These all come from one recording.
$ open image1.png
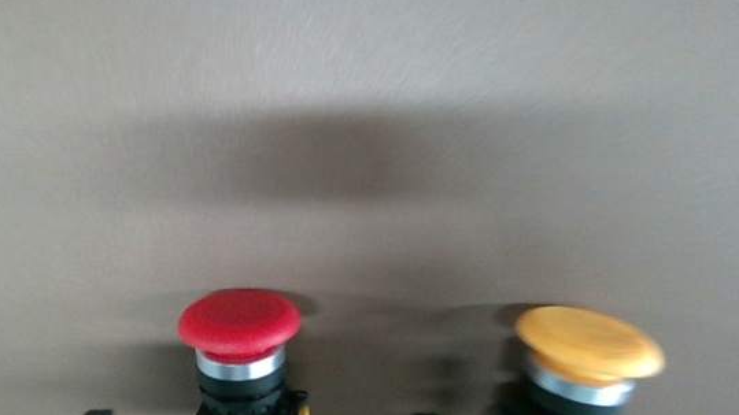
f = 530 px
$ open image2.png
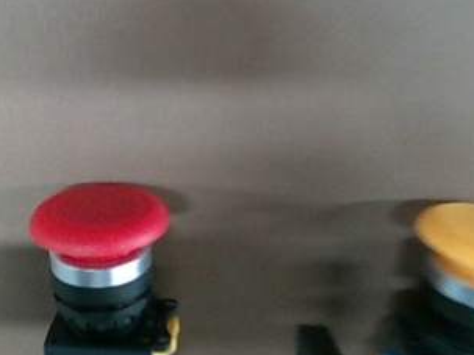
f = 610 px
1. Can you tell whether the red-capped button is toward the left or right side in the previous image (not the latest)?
left
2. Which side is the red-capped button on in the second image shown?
left
